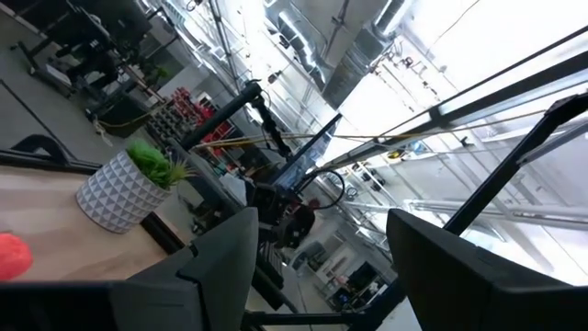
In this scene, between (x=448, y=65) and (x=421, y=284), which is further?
(x=448, y=65)

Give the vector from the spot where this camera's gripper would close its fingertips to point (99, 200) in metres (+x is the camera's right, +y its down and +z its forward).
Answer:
(-0.396, 0.044, 0.468)

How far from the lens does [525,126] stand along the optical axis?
2.846 meters

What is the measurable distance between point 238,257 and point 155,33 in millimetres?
5751

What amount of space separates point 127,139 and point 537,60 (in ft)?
15.447

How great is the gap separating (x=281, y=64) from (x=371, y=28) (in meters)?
2.529

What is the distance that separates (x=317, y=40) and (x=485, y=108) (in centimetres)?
266.3

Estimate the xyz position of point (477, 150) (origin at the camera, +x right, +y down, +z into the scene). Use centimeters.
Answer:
(213.5, -21.5, 348.9)

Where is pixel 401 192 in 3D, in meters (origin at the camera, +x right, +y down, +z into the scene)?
(1.835, 0.423, 5.220)

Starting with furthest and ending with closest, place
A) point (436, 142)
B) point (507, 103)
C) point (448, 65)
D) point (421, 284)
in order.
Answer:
point (436, 142) > point (448, 65) > point (507, 103) > point (421, 284)

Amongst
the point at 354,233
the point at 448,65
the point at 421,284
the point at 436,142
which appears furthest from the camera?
the point at 354,233

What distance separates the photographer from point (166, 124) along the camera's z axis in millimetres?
4465

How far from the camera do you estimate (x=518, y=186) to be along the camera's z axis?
3268mm

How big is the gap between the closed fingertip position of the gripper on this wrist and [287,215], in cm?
49.4

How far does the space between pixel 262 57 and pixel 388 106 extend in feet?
8.035

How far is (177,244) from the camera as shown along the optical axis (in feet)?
2.586

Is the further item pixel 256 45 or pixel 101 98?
pixel 256 45

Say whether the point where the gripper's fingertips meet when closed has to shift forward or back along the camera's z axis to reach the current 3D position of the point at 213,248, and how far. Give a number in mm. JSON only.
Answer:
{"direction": "back", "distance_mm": 37}

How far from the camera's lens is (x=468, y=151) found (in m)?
3.607

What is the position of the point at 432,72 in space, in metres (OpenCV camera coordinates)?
(1.434, -1.018, 3.126)

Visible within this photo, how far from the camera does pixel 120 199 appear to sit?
585 millimetres

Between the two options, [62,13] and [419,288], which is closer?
[419,288]

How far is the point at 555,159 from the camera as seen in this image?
2.740m

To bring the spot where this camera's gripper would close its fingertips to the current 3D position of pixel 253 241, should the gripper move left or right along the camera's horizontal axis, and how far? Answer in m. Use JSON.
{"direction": "left", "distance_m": 0.024}

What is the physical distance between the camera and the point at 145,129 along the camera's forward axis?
448.9cm

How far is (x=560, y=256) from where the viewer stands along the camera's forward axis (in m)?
3.134

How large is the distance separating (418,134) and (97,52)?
4.379 m
